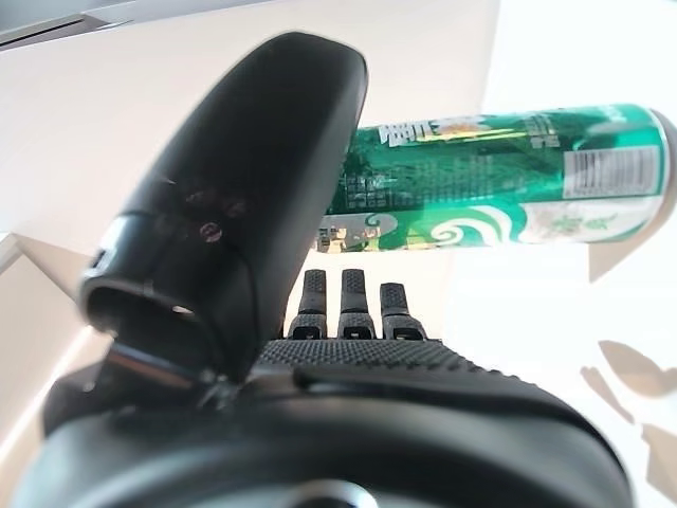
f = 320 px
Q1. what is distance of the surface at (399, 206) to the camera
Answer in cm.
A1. 13.4 centimetres

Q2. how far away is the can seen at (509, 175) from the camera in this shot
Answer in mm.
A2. 129 millimetres

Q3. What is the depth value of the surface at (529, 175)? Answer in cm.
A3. 12.9 centimetres

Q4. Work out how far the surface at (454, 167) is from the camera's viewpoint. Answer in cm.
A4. 13.1 centimetres

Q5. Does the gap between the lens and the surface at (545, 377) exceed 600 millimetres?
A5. no

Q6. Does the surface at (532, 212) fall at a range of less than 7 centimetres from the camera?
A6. no

